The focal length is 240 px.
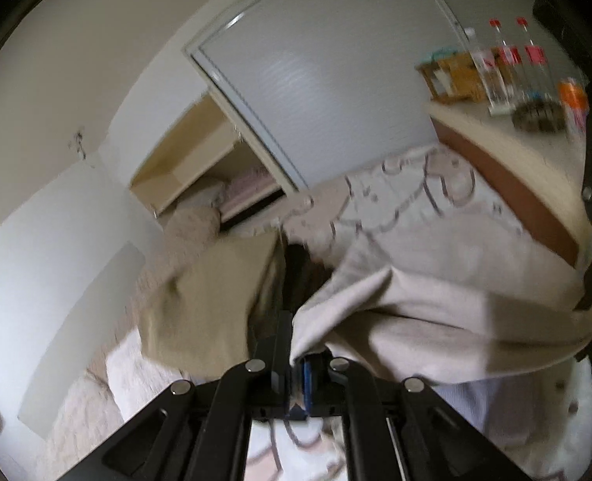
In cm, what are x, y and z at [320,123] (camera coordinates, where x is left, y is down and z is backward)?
(-9.6, -45.0, -84.1)

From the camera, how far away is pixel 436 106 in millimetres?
554

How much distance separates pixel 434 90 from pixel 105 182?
5.404ft

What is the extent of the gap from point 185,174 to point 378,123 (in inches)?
48.77

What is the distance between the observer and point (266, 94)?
2.624 feet

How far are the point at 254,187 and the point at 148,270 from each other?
0.637 m

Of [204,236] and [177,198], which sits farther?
[177,198]

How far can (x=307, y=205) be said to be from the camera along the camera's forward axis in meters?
0.906

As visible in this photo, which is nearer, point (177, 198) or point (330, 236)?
point (330, 236)

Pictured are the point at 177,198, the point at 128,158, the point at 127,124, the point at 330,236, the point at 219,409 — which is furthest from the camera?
the point at 177,198

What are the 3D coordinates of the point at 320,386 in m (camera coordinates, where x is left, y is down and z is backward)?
(-0.008, 0.048, -0.068)

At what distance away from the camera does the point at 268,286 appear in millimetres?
298

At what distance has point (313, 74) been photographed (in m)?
0.720

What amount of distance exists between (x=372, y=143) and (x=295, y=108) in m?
0.324

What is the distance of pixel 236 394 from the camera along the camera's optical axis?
58 mm

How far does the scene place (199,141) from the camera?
50.53 inches

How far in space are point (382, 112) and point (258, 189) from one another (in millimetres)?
642

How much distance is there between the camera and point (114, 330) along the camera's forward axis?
734 millimetres

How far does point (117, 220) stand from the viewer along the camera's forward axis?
1.054m

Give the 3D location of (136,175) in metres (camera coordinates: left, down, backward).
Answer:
(0.906, -0.386, -1.111)

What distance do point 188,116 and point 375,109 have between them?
0.784m

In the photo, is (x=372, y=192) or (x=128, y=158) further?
(x=128, y=158)

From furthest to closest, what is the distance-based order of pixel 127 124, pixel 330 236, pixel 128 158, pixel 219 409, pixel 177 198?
pixel 177 198, pixel 128 158, pixel 127 124, pixel 330 236, pixel 219 409
